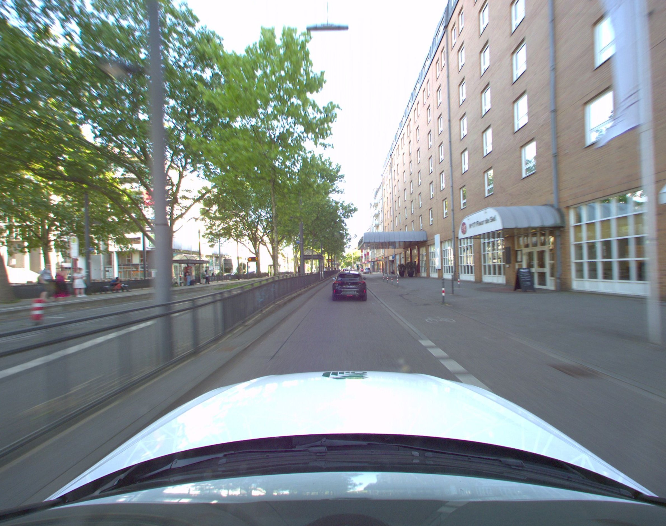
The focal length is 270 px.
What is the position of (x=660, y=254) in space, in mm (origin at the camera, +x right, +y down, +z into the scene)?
(10322, -251, 8272)

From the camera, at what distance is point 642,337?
4.90m

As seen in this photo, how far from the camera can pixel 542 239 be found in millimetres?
15911

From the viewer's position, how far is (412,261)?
39067 mm

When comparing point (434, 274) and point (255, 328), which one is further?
point (434, 274)

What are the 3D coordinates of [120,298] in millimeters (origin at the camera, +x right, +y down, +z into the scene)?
(-11438, 1884, 14960)

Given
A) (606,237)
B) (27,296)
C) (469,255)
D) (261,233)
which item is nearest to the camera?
(606,237)

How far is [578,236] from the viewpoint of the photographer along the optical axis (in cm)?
1165

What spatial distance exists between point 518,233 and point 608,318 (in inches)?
415

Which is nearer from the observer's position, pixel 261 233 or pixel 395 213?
pixel 395 213

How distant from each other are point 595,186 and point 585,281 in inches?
151

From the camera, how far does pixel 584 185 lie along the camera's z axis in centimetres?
1091

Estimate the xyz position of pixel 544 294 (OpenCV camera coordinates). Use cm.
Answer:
(898, 133, 1126)

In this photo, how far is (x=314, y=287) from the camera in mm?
19897

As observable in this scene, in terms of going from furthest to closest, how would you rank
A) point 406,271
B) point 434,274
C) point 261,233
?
point 261,233
point 406,271
point 434,274

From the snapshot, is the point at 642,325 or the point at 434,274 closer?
the point at 642,325

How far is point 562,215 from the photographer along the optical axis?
11.9 m

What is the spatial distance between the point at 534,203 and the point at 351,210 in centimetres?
1241

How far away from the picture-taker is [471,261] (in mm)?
21249

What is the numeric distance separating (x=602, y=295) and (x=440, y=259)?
1730 cm

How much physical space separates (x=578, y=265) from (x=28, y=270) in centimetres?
9038

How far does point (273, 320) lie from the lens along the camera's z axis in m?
7.71

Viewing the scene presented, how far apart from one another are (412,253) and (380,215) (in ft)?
99.3
